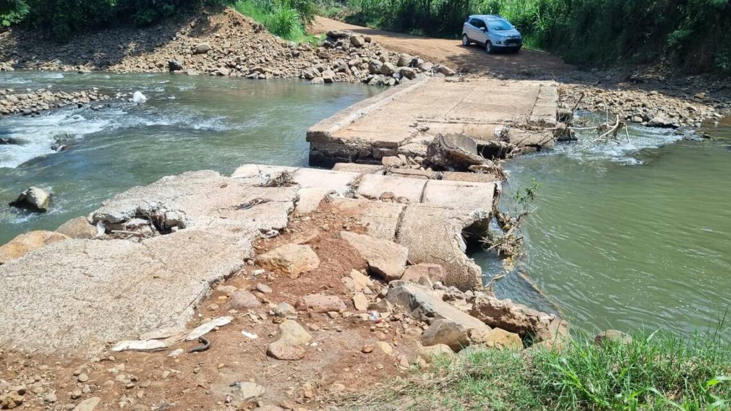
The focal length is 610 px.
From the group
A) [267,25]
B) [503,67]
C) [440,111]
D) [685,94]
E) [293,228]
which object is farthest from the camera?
[267,25]

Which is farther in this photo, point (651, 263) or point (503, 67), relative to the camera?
point (503, 67)

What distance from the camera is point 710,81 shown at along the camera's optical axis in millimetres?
17328

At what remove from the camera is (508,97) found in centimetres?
1401

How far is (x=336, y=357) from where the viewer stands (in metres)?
3.68

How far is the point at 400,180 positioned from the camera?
7.36 meters

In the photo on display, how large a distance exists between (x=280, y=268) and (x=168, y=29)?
24.9 m

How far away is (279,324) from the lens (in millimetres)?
4059

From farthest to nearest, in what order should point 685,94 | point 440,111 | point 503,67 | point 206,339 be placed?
point 503,67 > point 685,94 > point 440,111 > point 206,339

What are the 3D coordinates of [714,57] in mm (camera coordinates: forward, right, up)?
(17781, 10223, 4337)

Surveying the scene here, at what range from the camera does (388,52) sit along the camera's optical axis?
2453cm

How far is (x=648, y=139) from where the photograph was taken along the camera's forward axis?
1250 centimetres

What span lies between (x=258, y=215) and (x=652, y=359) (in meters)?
3.78

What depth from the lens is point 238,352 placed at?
3688mm

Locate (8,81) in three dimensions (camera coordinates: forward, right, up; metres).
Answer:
(20.30, -11.93, 4.16)

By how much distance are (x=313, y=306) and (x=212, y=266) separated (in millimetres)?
952

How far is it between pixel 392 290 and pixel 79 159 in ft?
27.6

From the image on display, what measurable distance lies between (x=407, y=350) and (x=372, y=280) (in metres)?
1.27

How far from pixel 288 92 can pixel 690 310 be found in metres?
15.2

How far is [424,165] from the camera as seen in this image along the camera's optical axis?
29.8 ft

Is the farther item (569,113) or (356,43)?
(356,43)

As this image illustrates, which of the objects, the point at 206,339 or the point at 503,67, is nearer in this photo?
the point at 206,339

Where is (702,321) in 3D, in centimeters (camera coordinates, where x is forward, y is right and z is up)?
(536, 297, -102)
